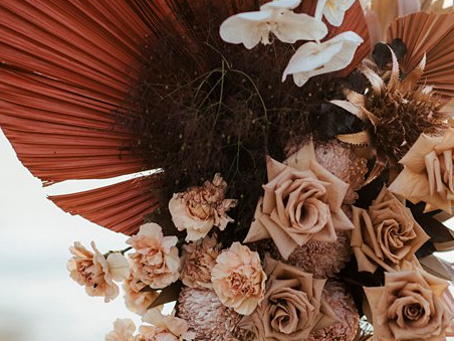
the tan rose seen at 299,203 z distance from camera: 98 cm
